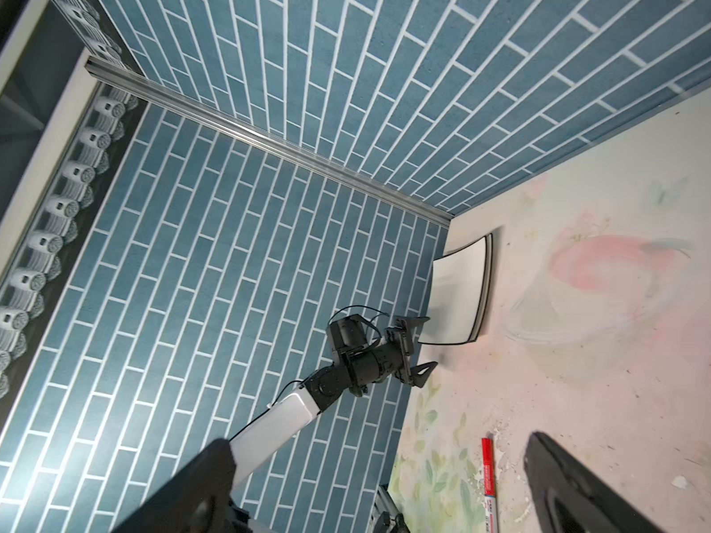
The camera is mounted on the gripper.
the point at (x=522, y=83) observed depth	44.1 cm
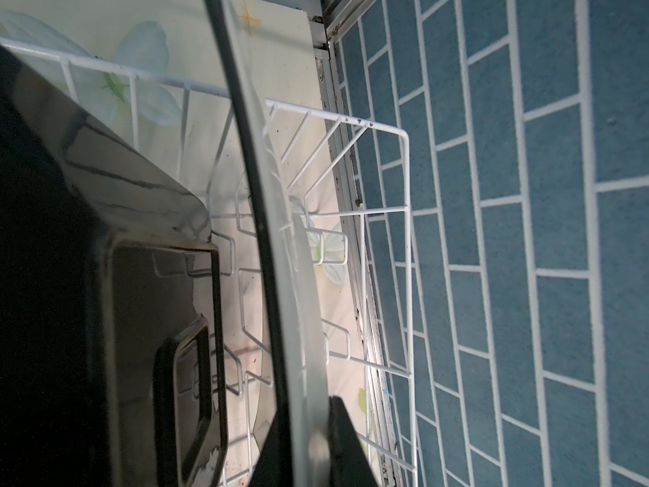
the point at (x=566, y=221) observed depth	23.8 cm
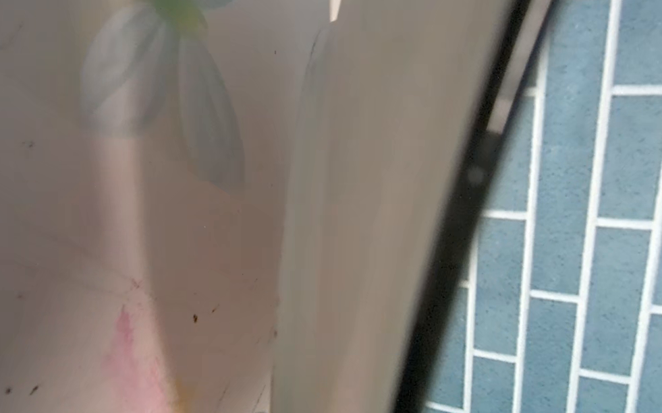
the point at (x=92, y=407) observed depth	11.9 cm
